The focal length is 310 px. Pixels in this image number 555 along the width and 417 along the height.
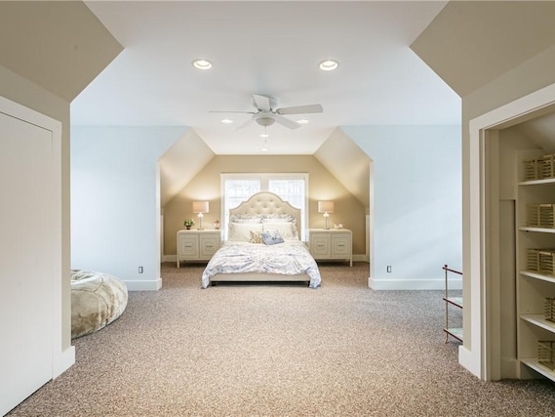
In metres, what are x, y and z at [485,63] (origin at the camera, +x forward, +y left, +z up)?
(2.00, -1.30, 0.90)

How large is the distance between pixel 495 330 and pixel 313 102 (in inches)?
105

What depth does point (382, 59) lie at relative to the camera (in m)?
2.53

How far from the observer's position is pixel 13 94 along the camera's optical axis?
5.98 feet

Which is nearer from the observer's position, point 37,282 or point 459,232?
point 37,282

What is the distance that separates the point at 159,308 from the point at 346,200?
15.6 feet

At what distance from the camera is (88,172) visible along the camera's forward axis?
175 inches

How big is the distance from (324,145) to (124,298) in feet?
13.5

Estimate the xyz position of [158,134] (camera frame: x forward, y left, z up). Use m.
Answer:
(4.48, 1.73, 1.08)

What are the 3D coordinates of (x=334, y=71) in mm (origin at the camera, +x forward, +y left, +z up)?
(2745, -491, 1192)

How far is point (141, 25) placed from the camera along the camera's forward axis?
2.00 m

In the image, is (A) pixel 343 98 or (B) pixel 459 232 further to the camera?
(B) pixel 459 232

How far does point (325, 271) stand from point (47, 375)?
4.59 meters

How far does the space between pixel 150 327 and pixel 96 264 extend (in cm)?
195

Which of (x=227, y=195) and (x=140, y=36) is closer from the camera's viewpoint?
(x=140, y=36)

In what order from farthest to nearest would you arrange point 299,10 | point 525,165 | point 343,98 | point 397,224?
point 397,224
point 343,98
point 525,165
point 299,10

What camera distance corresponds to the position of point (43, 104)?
207 centimetres

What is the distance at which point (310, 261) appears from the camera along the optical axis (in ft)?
16.2

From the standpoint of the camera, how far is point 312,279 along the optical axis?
4.74 meters

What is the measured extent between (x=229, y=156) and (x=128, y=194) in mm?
2920

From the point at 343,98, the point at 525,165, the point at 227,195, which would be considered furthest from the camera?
the point at 227,195

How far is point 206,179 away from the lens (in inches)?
275

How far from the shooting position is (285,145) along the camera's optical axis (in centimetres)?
594
